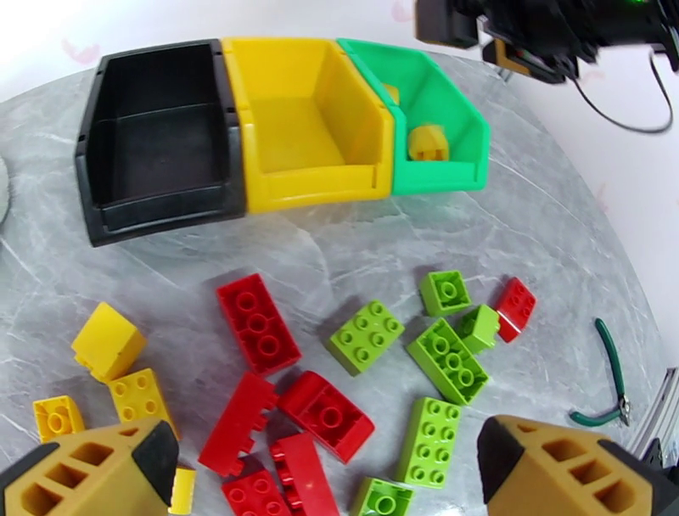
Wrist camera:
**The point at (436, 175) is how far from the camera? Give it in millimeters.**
307 millimeters

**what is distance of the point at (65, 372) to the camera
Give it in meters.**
0.187 meters

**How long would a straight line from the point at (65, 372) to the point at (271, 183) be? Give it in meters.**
0.205 meters

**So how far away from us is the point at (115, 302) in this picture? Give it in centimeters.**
22.2 centimeters

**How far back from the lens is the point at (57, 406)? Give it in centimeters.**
15.9 centimeters

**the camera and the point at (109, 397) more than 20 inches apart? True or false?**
false

